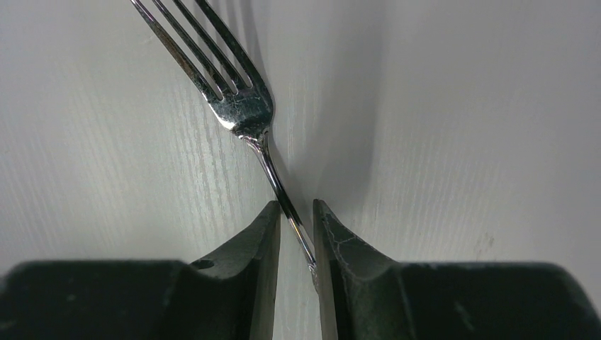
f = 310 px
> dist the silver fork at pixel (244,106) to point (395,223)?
9.2 centimetres
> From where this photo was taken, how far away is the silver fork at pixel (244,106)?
13.3 centimetres
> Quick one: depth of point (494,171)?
13.8 centimetres
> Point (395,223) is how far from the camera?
15.3 centimetres
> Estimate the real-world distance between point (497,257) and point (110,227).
20.6 centimetres
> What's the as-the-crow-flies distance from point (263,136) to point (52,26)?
9.8 centimetres
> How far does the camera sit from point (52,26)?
12.7 centimetres
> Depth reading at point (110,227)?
16.6 centimetres
